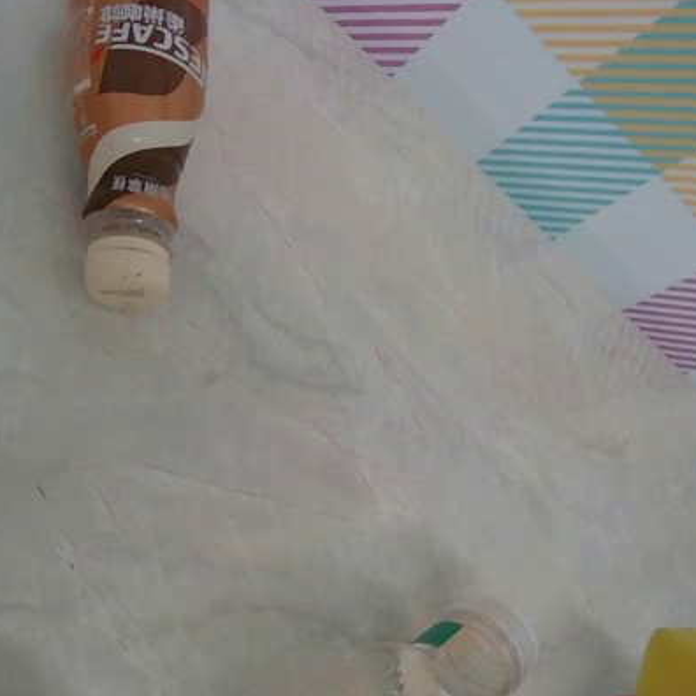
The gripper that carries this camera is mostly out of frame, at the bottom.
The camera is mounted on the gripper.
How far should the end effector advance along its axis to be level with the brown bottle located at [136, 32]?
Roughly 23.1 cm

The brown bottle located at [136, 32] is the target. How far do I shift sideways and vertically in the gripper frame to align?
5.9 cm to the left, 8.6 cm up

